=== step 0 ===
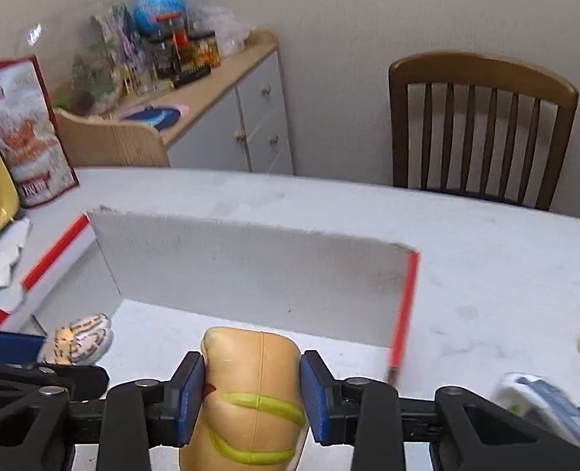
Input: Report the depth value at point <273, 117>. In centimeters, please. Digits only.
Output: 108.4
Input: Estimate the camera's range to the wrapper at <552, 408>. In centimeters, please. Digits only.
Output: 21.7
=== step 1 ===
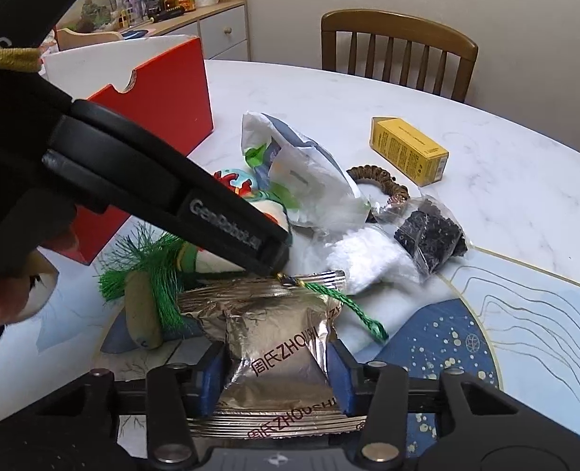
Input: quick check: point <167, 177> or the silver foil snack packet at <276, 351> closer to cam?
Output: point <167, 177>
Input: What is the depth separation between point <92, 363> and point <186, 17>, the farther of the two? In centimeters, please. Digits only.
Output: 64.1
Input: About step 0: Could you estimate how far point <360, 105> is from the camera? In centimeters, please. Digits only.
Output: 112.2
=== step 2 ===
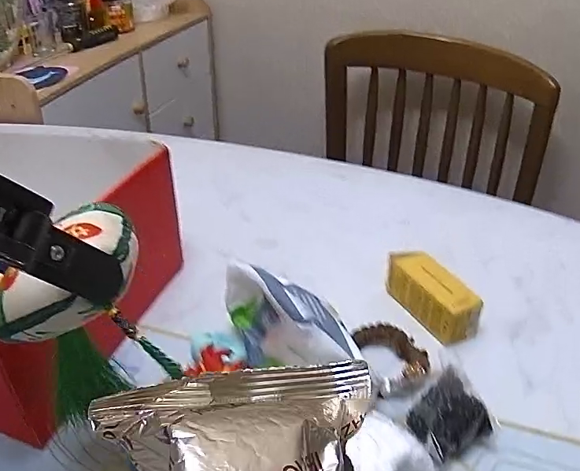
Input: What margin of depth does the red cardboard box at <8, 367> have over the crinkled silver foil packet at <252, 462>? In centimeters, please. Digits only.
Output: 15.2
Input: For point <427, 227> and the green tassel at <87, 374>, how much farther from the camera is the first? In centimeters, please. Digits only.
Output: 26.4
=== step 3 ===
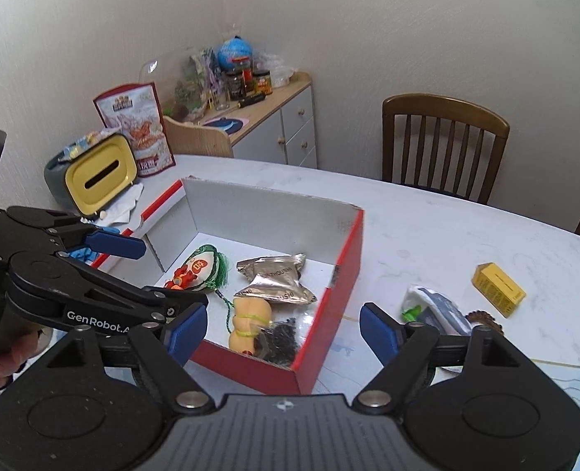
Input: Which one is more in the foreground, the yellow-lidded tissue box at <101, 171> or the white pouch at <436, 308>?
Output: white pouch
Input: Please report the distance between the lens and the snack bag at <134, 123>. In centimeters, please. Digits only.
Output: 60.7
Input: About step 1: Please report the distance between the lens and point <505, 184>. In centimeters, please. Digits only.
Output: 31.0
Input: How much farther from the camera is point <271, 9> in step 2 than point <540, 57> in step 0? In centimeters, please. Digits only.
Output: 34.4
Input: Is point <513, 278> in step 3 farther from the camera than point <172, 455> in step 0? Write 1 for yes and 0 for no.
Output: 1
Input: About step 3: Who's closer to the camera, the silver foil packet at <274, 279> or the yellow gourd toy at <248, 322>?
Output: yellow gourd toy
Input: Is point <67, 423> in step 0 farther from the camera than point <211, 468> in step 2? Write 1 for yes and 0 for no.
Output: 0
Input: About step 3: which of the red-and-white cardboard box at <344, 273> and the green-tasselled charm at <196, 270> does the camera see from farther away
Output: green-tasselled charm
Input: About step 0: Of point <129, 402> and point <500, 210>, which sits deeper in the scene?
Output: point <500, 210>
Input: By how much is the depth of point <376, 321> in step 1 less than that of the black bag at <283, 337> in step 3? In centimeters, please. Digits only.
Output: 10.8
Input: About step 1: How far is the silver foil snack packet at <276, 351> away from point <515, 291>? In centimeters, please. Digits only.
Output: 19.2
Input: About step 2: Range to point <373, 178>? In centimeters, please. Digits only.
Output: 61.2
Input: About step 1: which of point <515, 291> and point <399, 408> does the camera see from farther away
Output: point <515, 291>
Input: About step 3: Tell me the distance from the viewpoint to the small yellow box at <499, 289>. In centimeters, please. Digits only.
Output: 32.9
